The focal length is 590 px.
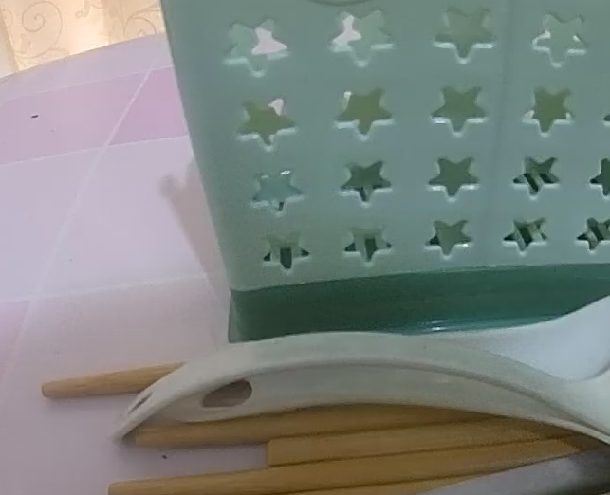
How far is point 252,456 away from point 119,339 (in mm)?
64

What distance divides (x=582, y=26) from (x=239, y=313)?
0.355 ft

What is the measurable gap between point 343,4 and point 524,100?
43 mm

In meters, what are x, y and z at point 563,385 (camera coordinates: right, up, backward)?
(0.047, -0.024, -0.098)

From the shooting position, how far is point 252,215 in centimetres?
13.6

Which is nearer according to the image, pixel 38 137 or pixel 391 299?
pixel 391 299

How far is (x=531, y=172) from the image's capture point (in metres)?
0.13

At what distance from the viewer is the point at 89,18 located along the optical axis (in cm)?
134.2

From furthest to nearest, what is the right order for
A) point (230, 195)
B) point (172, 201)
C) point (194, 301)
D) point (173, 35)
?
point (172, 201) → point (194, 301) → point (230, 195) → point (173, 35)

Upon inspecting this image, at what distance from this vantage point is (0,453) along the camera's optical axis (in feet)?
0.49

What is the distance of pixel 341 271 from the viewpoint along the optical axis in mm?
148

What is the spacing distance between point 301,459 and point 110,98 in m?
0.27

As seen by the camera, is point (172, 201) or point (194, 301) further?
point (172, 201)

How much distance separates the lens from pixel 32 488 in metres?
0.14

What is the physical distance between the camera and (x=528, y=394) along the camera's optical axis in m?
0.10

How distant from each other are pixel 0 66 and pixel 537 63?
1419mm

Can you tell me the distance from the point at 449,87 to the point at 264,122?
38 mm

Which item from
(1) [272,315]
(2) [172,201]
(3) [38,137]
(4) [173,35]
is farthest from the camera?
(3) [38,137]

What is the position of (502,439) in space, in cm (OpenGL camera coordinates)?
(4.4, -4.1, -12.0)

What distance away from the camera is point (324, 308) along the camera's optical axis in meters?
0.15

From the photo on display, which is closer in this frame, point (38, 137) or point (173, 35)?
point (173, 35)

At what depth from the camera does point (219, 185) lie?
0.13m

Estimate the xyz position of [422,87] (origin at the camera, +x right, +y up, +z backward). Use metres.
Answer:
(0.023, 0.034, -0.117)
